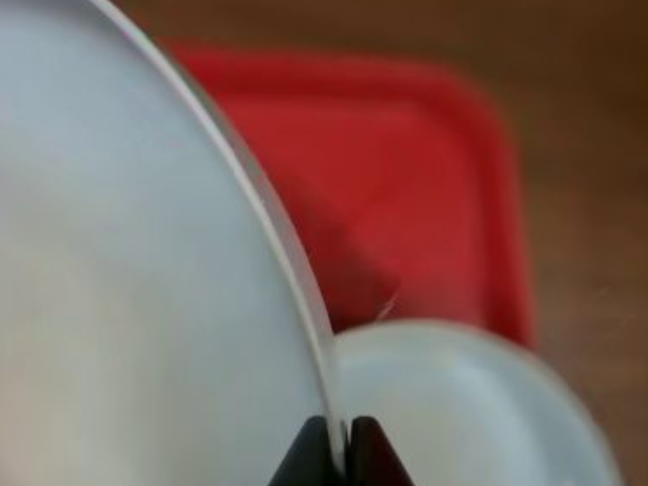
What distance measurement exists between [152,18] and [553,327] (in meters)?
0.23

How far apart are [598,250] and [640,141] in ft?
0.24

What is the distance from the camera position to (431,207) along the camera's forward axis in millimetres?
258

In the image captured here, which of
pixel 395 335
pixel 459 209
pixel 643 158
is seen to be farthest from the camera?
pixel 643 158

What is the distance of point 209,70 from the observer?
22.8 cm

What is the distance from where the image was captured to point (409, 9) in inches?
10.67

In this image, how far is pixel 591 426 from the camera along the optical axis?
27.6 cm

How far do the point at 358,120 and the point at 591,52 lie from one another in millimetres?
154

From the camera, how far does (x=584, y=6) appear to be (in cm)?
30.9

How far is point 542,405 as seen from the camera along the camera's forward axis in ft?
0.81

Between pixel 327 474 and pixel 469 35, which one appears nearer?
pixel 327 474

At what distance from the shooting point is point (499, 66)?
28.4 centimetres

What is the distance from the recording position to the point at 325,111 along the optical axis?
0.808ft

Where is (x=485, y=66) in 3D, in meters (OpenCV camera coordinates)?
(0.082, -0.089, 0.281)

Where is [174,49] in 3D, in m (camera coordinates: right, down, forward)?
(-0.061, -0.079, 0.230)

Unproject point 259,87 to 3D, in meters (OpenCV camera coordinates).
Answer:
(-0.027, -0.065, 0.235)

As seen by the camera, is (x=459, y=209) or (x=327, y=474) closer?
(x=327, y=474)

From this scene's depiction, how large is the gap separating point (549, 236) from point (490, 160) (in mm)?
55

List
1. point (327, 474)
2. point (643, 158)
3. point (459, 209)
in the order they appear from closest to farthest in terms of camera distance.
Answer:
point (327, 474) < point (459, 209) < point (643, 158)

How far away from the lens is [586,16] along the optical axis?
30.9 centimetres

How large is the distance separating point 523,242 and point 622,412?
103 mm

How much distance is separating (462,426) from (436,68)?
166 mm

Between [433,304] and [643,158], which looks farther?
[643,158]
